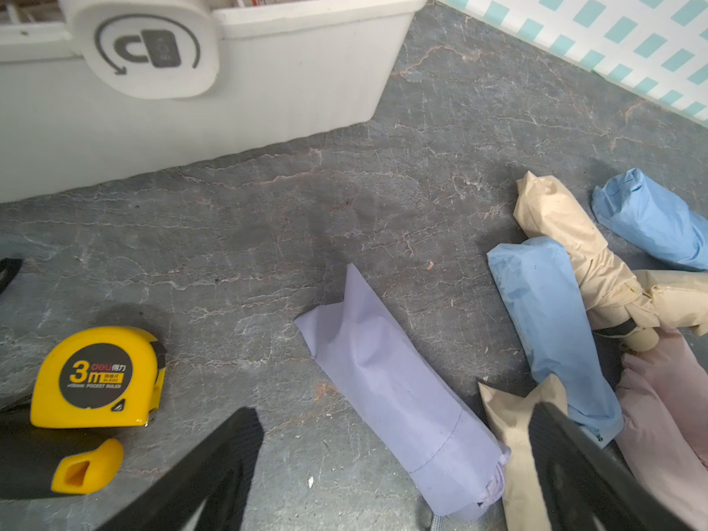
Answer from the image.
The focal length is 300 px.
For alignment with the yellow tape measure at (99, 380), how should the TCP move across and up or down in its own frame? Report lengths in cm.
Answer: left 16.9cm, down 4.9cm
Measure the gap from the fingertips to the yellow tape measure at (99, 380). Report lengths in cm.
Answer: 18.7cm
